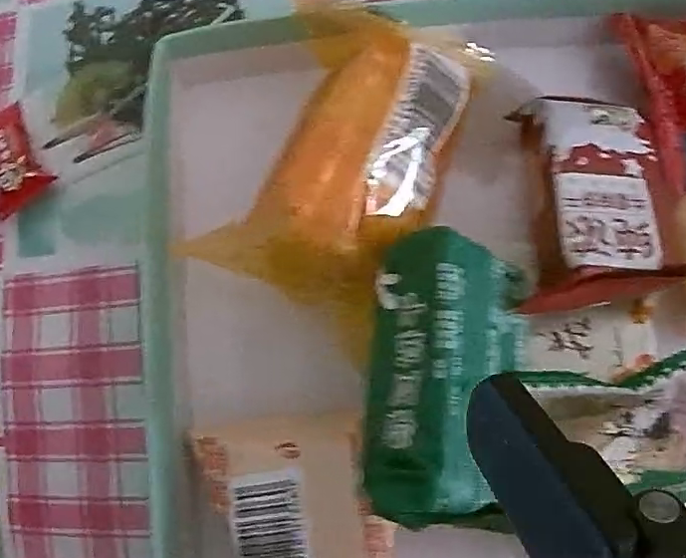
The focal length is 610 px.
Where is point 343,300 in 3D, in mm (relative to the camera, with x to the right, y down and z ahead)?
(0, 6, 169)

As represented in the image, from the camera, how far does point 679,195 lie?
0.189 meters

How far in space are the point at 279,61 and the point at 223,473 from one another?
0.454 feet

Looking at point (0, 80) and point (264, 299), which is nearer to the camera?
point (264, 299)

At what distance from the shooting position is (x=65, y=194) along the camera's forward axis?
205 mm

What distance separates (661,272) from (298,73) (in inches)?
5.52

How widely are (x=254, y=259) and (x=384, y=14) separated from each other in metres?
0.094

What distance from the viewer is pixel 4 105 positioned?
213mm

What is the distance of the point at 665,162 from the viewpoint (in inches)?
7.49

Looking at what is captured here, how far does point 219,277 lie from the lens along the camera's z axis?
19.6cm

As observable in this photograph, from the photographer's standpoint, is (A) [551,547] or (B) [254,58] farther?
(B) [254,58]

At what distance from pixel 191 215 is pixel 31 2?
13.2cm

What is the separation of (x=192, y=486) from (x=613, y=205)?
151 mm

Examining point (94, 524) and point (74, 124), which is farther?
point (74, 124)

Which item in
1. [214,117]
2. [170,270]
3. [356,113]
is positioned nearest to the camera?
[356,113]

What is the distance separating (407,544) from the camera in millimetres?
179

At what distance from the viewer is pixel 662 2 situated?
7.68 inches

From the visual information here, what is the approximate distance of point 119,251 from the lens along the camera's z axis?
20.1 cm

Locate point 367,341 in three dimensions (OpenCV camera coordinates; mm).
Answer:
(8, 20, 192)

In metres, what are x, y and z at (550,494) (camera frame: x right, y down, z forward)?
(0.031, 0.032, 0.083)

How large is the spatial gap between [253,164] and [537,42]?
0.386 feet

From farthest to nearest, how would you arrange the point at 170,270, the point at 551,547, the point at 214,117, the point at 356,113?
1. the point at 214,117
2. the point at 170,270
3. the point at 356,113
4. the point at 551,547

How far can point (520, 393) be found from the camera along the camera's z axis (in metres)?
0.100
